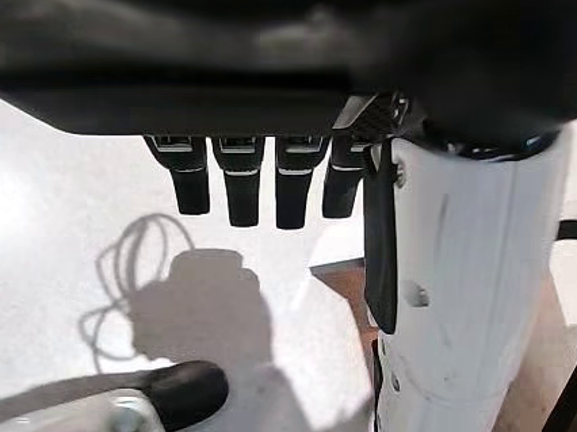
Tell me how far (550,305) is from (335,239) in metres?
0.305

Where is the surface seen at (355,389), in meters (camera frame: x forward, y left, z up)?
(0.503, -0.078, -0.203)

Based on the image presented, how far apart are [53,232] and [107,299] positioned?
103 mm

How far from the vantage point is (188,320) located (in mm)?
498

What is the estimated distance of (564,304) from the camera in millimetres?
598

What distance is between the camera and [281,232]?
55.7cm

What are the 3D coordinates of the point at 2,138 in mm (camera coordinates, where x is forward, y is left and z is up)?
(532, 347, 93)

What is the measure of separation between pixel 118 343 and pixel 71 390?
67 millimetres

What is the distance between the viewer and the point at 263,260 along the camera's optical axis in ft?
1.772

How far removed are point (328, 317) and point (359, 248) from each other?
100mm

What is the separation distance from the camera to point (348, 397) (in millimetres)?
499

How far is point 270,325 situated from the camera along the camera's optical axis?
1.680 ft

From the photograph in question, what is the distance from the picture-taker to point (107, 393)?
0.429 m

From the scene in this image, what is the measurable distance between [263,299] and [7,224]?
0.308 m

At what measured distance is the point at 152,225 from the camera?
53.1cm

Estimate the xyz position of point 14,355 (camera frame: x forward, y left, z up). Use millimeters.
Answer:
(453, 294, -150)

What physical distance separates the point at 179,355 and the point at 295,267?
173 mm

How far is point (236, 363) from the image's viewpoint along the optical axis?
19.30 inches
